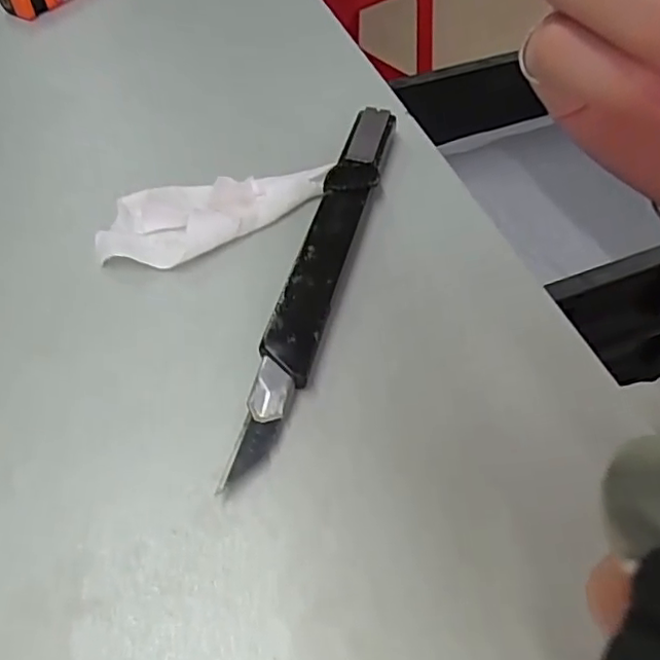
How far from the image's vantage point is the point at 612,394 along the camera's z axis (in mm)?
162

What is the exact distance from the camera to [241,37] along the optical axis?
0.32 metres

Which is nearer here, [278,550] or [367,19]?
[278,550]

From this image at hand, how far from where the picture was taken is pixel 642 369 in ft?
2.50

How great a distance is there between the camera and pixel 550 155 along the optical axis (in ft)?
2.92

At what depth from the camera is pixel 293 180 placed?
0.693ft

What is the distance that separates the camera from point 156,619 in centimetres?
13.2

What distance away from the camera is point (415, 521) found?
144 millimetres

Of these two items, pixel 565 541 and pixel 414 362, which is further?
pixel 414 362

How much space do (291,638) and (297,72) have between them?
0.30m

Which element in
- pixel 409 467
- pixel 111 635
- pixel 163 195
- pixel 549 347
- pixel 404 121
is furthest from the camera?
pixel 404 121

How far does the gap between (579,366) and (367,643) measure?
0.09m

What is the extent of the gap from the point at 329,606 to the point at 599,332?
595mm

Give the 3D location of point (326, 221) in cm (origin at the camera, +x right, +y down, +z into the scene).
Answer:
(-0.1, -3.5, 19.3)

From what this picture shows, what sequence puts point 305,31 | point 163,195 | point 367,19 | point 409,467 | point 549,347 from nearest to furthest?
point 409,467 → point 549,347 → point 163,195 → point 305,31 → point 367,19

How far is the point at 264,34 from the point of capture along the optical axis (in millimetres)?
320

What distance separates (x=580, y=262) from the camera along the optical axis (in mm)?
750

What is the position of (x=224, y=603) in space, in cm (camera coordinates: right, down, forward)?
(-2.3, 6.0, 13.4)

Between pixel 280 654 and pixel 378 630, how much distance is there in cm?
2.1

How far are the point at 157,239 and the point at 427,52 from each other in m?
1.26

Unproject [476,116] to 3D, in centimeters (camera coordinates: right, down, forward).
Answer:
(21.0, -30.7, 86.9)

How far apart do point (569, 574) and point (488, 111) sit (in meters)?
0.84

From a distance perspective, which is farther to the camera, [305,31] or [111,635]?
[305,31]
